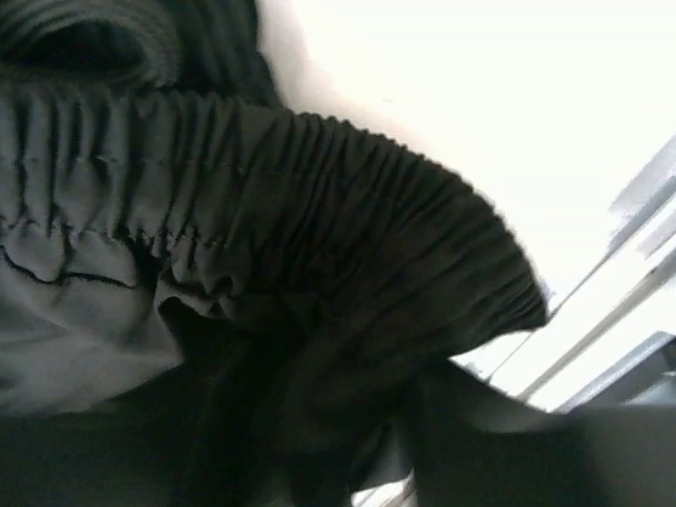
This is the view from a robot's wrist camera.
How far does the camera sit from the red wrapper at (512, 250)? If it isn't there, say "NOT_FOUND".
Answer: NOT_FOUND
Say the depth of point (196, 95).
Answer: 0.103 m
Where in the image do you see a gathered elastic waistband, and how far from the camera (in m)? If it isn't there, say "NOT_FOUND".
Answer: (265, 187), 0.108 m
